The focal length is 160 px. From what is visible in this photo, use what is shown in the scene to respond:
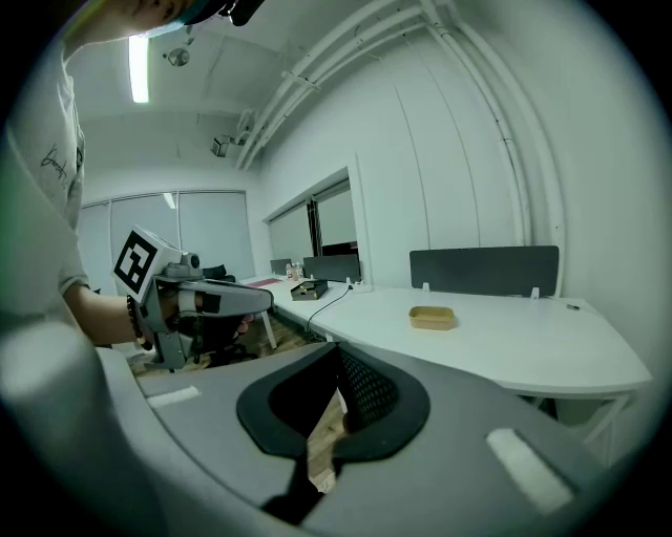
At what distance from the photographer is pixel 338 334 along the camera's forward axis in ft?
2.062

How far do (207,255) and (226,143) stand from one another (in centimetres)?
190.1

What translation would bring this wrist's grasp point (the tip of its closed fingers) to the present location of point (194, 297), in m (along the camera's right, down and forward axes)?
(-0.137, -0.020, 0.020)

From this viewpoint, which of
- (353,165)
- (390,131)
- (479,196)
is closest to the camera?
(479,196)

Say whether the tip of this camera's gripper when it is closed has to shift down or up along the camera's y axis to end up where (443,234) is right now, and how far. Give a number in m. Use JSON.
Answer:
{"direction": "up", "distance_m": 0.238}

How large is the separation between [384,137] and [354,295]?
117.8cm

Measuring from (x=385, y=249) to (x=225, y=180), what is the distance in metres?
2.924

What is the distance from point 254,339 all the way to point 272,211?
6.322 feet

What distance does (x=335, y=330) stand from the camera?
643 millimetres

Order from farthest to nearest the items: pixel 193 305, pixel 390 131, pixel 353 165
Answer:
pixel 353 165 → pixel 390 131 → pixel 193 305

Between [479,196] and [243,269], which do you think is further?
[243,269]

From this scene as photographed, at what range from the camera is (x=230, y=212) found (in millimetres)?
2363

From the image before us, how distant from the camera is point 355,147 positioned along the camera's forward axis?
1.156 meters

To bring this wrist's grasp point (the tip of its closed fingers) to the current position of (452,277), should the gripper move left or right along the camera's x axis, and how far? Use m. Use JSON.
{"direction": "right", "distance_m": 0.635}

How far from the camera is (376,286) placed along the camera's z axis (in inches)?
44.84

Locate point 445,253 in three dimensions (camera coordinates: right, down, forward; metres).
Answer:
(0.587, -0.062, 0.758)

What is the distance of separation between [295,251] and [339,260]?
1.136m

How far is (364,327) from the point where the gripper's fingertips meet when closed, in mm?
569

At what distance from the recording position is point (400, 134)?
0.885m

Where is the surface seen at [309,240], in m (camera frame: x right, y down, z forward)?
(-0.363, -0.314, 2.023)

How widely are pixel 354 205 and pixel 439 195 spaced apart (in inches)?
25.47

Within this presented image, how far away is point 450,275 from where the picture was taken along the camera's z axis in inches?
29.74

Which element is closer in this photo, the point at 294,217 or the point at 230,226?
the point at 294,217

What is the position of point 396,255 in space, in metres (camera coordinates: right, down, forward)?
(0.426, -0.068, 1.097)

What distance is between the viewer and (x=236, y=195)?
242.2 centimetres

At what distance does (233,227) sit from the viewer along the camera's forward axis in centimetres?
241.4

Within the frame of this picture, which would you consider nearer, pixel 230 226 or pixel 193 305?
pixel 193 305
